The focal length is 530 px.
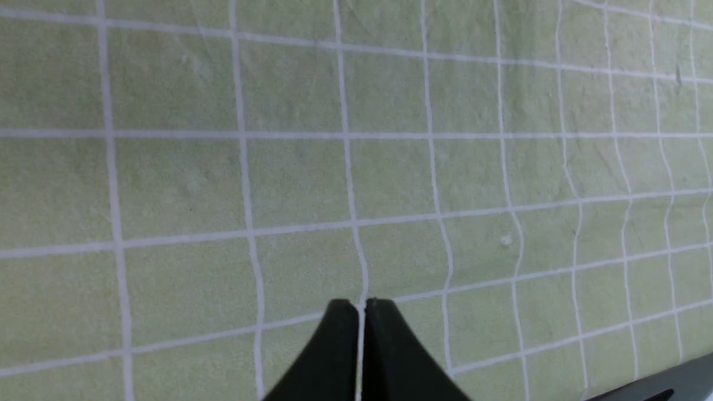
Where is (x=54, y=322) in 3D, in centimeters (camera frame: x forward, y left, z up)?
(17.2, 9.8, -3.9)

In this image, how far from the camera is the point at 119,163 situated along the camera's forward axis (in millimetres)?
185

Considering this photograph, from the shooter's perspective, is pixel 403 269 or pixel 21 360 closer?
pixel 21 360

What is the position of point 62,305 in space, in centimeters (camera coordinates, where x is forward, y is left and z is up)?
(17.3, 9.6, -3.4)

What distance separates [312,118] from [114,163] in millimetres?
79

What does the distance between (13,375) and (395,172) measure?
0.531ft

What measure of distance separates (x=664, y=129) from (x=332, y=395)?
35.7 cm

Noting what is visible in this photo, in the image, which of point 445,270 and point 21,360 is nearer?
point 21,360

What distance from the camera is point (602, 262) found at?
0.315 m

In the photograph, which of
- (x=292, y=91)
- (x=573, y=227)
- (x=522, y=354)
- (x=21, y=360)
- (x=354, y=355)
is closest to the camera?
(x=354, y=355)

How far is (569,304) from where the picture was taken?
11.76 inches

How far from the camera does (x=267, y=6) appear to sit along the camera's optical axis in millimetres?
216

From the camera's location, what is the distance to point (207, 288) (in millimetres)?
197

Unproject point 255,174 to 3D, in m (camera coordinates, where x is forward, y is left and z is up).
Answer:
(0.209, 0.040, 0.010)

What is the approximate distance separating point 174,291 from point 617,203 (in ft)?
0.862

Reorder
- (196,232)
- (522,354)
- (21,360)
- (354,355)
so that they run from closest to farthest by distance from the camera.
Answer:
(354,355), (21,360), (196,232), (522,354)

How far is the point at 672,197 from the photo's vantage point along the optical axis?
14.02 inches

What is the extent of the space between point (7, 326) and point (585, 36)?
31.9 cm

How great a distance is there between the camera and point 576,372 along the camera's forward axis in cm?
29.8

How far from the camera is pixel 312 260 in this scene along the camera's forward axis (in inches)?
8.64

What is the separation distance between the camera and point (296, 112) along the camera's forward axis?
8.65 inches

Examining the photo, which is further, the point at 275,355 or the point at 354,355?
the point at 275,355

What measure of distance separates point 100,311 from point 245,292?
0.050 metres
